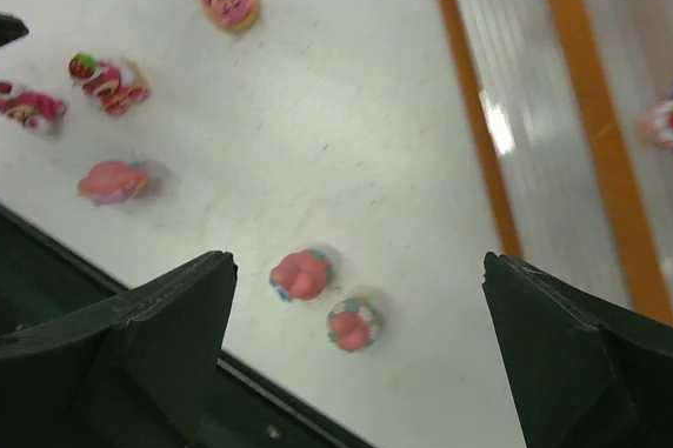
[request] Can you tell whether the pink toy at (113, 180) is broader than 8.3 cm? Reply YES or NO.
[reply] NO
